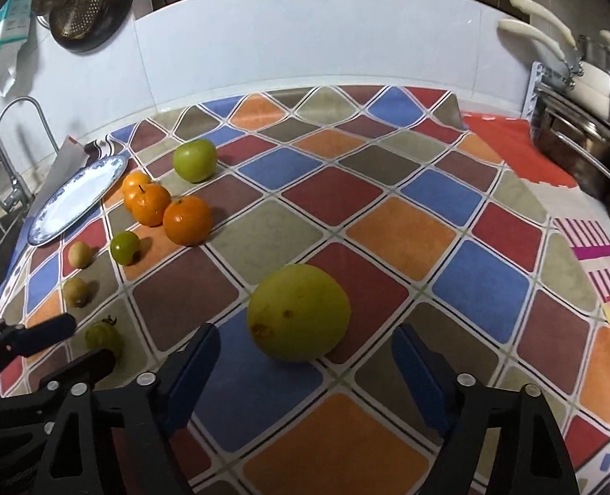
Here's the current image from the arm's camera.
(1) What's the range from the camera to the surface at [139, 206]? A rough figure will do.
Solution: 20 centimeters
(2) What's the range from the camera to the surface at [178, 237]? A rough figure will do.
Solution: 19 centimeters
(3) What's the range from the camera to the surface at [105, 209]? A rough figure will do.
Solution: 26 centimeters
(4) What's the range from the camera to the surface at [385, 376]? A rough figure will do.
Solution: 12 centimeters
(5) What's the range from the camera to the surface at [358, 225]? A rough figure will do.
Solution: 20 centimeters
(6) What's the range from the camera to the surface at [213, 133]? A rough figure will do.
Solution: 36 centimeters
